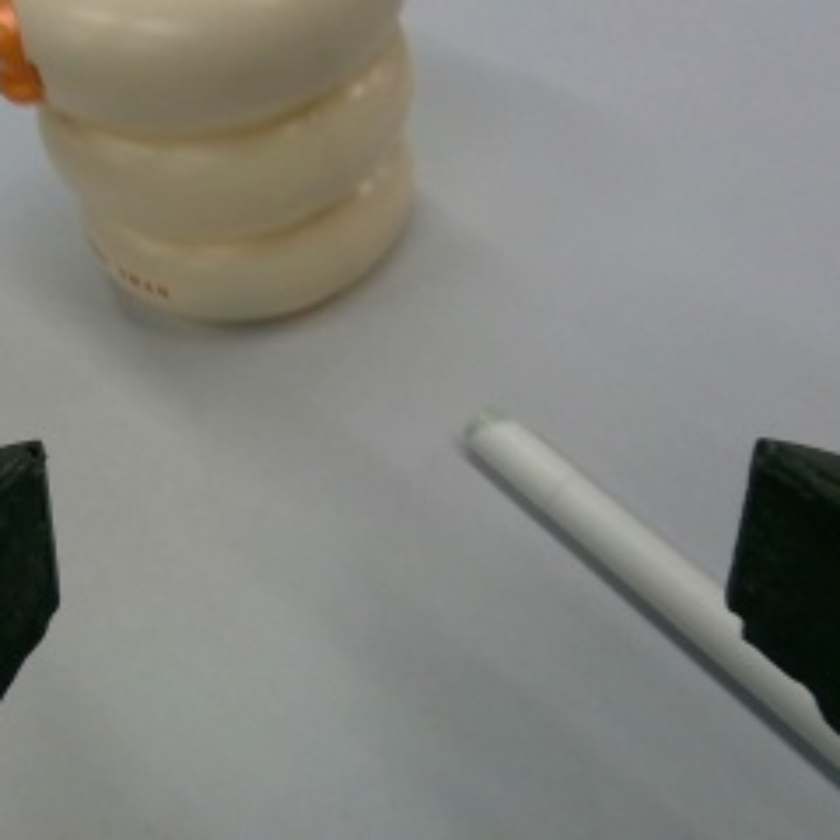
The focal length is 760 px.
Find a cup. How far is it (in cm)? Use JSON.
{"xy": [225, 159], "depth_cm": 17.4}
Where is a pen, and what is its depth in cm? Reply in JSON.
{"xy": [610, 526], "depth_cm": 17.4}
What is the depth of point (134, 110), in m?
0.161
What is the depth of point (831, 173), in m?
0.240
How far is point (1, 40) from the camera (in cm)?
16.2
